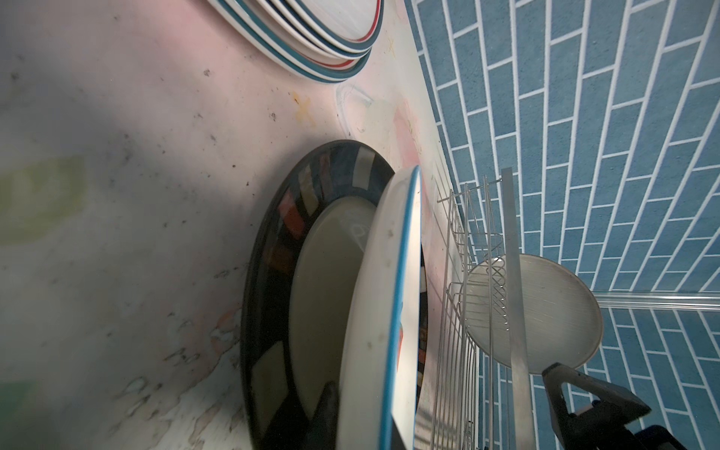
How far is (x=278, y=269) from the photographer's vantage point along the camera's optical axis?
11.5 cm

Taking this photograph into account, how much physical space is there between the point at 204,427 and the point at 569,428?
22.8cm

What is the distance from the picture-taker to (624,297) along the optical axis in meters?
0.707

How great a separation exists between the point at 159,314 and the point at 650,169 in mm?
732

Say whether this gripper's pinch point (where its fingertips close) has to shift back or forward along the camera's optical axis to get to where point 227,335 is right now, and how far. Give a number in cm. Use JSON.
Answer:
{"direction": "forward", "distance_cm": 1.9}

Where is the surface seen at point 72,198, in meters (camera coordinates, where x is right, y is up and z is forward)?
(-0.083, 0.014, 0.076)

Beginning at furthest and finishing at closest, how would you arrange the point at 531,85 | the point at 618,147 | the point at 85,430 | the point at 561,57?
the point at 618,147
the point at 531,85
the point at 561,57
the point at 85,430

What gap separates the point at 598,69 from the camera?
1.241 ft

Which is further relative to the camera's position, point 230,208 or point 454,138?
point 454,138

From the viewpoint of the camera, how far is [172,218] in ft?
0.320

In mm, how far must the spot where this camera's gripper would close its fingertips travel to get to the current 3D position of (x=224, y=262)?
74

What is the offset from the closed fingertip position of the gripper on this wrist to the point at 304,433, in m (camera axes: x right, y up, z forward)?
(-0.022, -0.035, 0.030)

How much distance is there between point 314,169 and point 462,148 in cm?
49.4

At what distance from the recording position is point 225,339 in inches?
4.44

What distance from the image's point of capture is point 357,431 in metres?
0.063

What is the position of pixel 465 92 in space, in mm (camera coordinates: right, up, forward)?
(207, 257, 452)

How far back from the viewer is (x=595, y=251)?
2.078ft

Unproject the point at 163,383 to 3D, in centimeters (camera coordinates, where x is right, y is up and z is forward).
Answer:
(-6.8, -4.7, 9.2)

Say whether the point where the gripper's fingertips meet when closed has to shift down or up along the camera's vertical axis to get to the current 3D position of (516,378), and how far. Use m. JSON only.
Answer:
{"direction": "down", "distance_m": 0.064}

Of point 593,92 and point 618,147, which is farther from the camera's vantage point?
point 618,147

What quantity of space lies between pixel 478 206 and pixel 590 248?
11.64 inches

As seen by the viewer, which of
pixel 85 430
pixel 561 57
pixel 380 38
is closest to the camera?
pixel 85 430

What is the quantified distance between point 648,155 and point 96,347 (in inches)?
28.59

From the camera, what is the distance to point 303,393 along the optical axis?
133 millimetres

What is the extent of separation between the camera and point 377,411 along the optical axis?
0.207 feet

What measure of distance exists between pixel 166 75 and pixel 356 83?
167 millimetres

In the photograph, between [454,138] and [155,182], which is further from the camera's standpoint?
[454,138]
